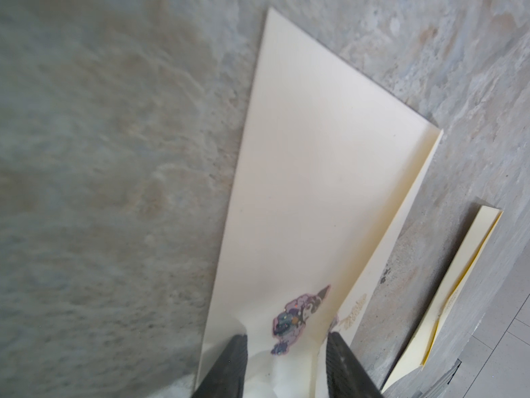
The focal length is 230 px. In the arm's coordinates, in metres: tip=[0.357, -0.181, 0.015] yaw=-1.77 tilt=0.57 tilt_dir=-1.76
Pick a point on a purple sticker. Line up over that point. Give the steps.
Purple sticker: pixel (297, 316)
Where the gripper would land: (271, 325)
Offset right in the image ~ 0.014 m
Offset up in the image ~ -0.002 m
Image right, in the arm's axes = (cos(yaw), sin(yaw)) = (cos(-1.77), sin(-1.77)) = (-0.198, -0.980)
Image up, in the arm's axes = (-sin(yaw), cos(yaw)) = (0.980, -0.198)
Move = offset right * image right + offset up * image up = 0.014 * (-0.198, -0.980) + (-0.002) * (0.980, -0.198) = (-0.005, -0.013) m
Target = tip + move = (0.357, -0.181) + (-0.005, -0.013) = (0.352, -0.194) m
Length of the move = sqrt((-0.005)**2 + (-0.013)**2) = 0.014 m
Lined up to begin with (within 0.02 m)? 0.014 < 0.02, so yes
